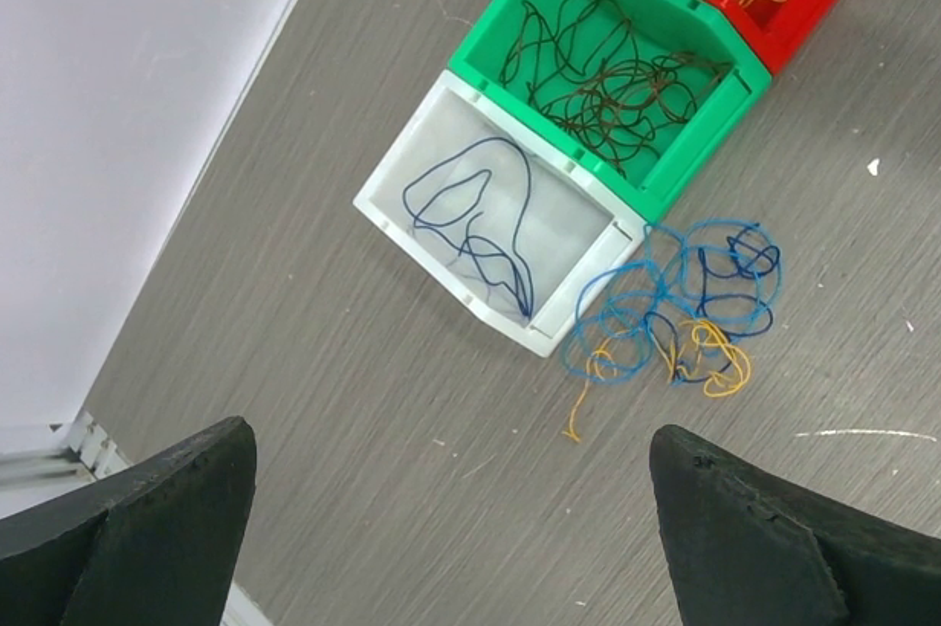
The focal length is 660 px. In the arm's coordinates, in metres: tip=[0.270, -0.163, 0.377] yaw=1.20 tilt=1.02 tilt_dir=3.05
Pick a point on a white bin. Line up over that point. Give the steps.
White bin: at (581, 231)
Where the gripper would land: (665, 412)
Offset right in the picture ≈ -0.058 m
Offset up in the picture ≈ 0.140 m
Picture right, in the arm's axes = (cos(yaw), sin(yaw)) = (cos(1.20), sin(1.20)) = (0.362, 0.932)
Picture up, in the arm's axes = (-sin(yaw), cos(yaw)) = (-0.932, 0.362)
Move = offset right × picture right + offset up × picture up = -0.058 × (0.362, 0.932) + 0.140 × (-0.932, 0.362) = (-0.151, -0.003) m
Goal = tip + move = (0.270, -0.163) + (-0.151, -0.003) = (0.119, -0.166) m
Length of the move = √((-0.151)² + (-0.003)²) = 0.151 m
Lined up before the move (within 0.02 m)? 0.151 ≥ 0.02, so no
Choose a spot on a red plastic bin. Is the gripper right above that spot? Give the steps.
Red plastic bin: at (773, 25)
Where the gripper would land: (665, 412)
Offset right in the picture ≈ 0.082 m
Offset up in the picture ≈ 0.245 m
Picture right, in the arm's axes = (cos(yaw), sin(yaw)) = (cos(1.20), sin(1.20)) = (0.362, 0.932)
Picture up, in the arm's axes = (-sin(yaw), cos(yaw)) = (-0.932, 0.362)
Move = offset right × picture right + offset up × picture up = 0.082 × (0.362, 0.932) + 0.245 × (-0.932, 0.362) = (-0.199, 0.165) m
Goal = tip + move = (0.270, -0.163) + (-0.199, 0.165) = (0.071, 0.002) m
Length of the move = √((-0.199)² + 0.165²) = 0.259 m
Lined up (within 0.02 m)? 0.259 ≥ 0.02, so no
